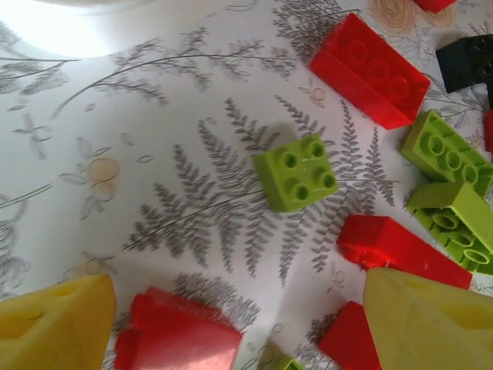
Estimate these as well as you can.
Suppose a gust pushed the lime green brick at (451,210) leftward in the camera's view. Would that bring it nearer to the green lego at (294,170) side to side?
Yes
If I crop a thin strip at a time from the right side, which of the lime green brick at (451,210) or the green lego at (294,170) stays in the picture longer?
The green lego
